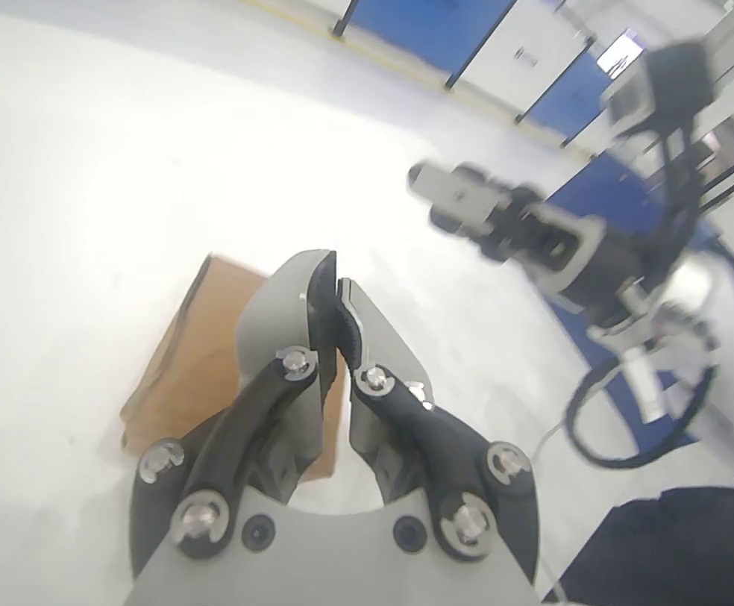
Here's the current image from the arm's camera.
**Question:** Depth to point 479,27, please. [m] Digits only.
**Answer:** 3.173

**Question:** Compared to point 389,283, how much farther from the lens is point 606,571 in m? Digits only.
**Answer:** 0.273

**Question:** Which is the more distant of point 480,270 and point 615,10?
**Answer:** point 615,10

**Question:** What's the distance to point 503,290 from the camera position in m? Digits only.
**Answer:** 0.501

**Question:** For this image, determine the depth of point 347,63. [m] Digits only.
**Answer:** 2.592

